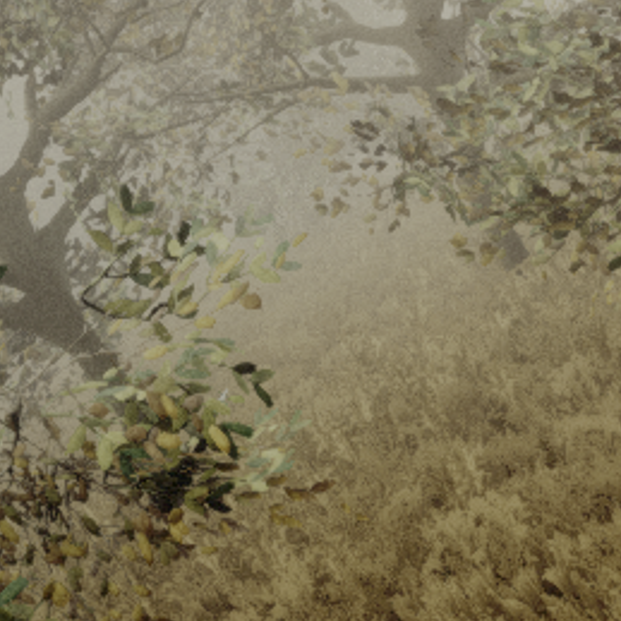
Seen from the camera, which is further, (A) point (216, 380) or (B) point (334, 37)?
(A) point (216, 380)

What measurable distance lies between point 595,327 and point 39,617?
245 inches

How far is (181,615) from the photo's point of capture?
270 inches

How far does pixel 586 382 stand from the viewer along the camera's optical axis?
778 cm

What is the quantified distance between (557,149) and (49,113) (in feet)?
17.5

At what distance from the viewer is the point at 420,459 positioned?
7.46m

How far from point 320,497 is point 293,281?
11090mm

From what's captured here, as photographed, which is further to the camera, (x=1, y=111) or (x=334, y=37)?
(x=1, y=111)

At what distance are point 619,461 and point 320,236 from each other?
1668cm

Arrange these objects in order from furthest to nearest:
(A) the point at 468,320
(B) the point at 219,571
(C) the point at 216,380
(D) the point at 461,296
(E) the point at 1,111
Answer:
(E) the point at 1,111, (C) the point at 216,380, (D) the point at 461,296, (A) the point at 468,320, (B) the point at 219,571

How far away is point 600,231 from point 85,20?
5.41 meters

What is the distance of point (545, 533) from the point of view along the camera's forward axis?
5868 millimetres

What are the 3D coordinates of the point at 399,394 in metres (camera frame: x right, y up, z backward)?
(0.89, -0.88, -8.54)

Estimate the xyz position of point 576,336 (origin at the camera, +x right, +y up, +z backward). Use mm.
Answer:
(2614, -236, -8240)

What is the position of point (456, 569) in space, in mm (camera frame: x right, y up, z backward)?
(1023, -1891, -5964)

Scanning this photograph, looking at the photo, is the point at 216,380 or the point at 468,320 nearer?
the point at 468,320

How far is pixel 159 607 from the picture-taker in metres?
6.52

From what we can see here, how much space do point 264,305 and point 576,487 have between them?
12.5 m

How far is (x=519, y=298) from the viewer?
376 inches

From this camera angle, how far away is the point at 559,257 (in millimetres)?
10244

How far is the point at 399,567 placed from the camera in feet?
19.9

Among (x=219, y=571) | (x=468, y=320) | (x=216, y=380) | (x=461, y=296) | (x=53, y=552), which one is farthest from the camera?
(x=216, y=380)

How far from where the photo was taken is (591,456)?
6.51 m
